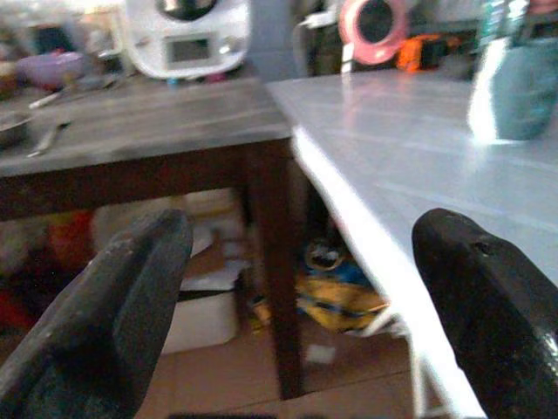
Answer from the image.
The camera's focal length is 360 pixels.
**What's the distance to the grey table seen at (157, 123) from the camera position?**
Somewhere near 21.3 inches.

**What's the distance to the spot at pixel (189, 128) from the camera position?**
Somewhere near 20.0 inches.

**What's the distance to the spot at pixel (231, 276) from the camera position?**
Somewhere near 35.8 inches.

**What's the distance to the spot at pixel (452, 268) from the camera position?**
Somewhere near 3.1 inches.

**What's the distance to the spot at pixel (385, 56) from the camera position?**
Somewhere near 30.0 inches.

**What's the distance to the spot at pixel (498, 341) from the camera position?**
Somewhere near 2.5 inches.

